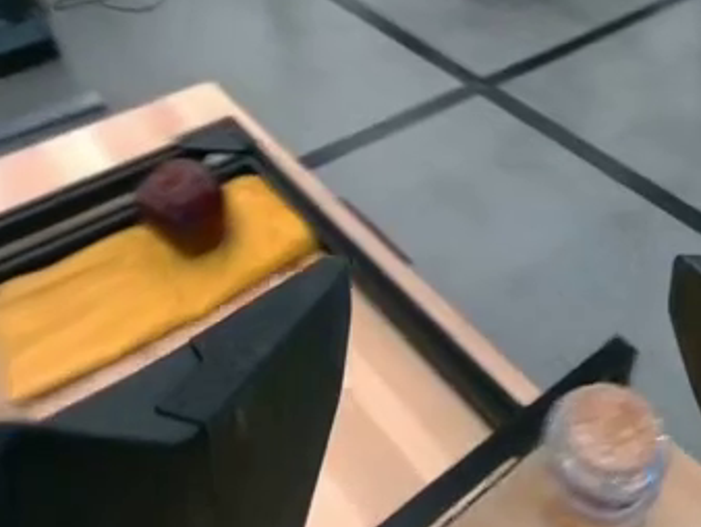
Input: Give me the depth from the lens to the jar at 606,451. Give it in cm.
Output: Approx. 21.1 cm
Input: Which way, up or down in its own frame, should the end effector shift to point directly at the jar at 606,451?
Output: Down
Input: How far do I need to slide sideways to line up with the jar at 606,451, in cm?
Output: Right 3.8 cm
